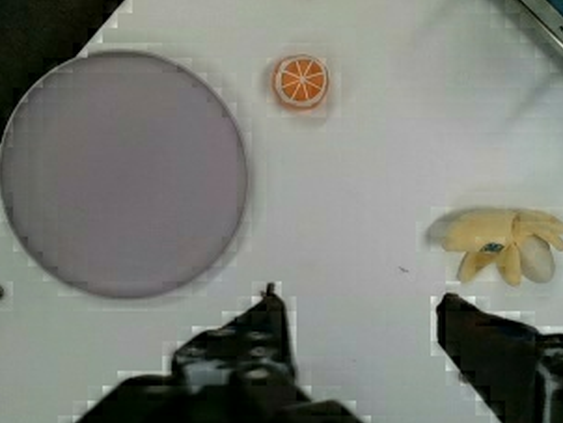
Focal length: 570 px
To grasp the orange slice, the gripper must open about 5 cm.
Measured point to point, the peeled banana at (506, 243) and the orange slice at (301, 81) are 24 cm apart.
